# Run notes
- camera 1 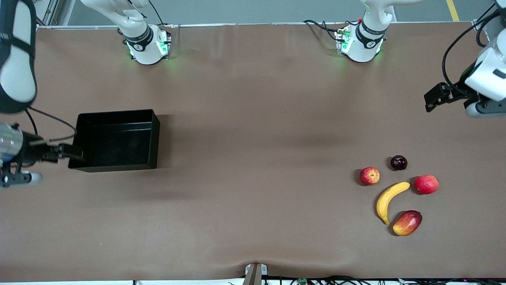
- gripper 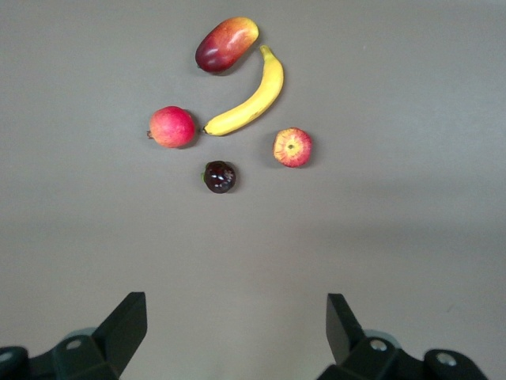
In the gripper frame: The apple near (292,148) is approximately 7 centimeters in width.
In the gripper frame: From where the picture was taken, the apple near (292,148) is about 53 centimeters away.
